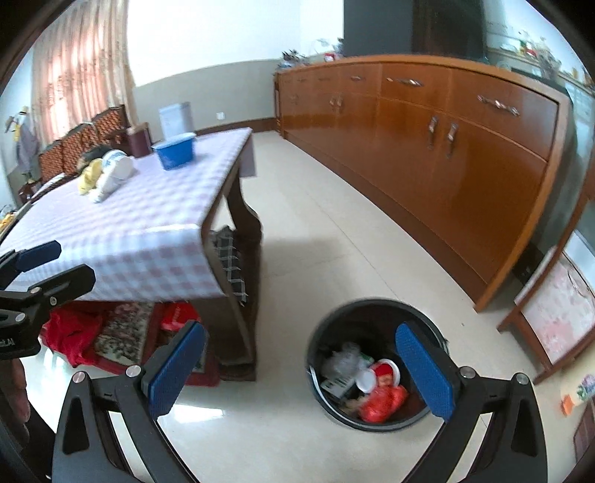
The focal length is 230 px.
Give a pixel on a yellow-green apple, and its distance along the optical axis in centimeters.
No yellow-green apple visible
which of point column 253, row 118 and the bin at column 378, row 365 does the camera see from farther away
point column 253, row 118
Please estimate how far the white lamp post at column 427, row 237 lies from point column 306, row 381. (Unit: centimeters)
No white lamp post visible
